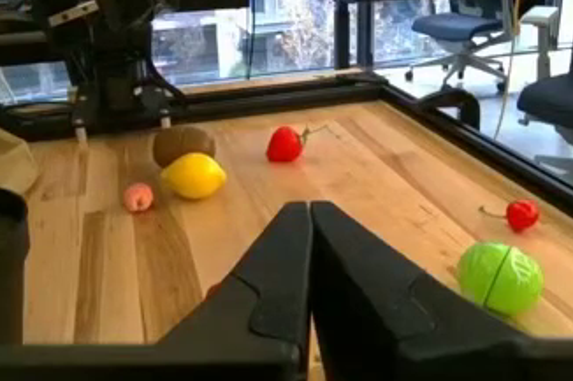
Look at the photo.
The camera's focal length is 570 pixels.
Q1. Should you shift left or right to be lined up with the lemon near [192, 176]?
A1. left

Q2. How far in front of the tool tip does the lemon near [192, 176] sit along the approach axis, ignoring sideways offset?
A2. approx. 0.370 meters

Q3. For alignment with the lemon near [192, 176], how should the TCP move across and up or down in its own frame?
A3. left 0.074 meters, down 0.166 meters

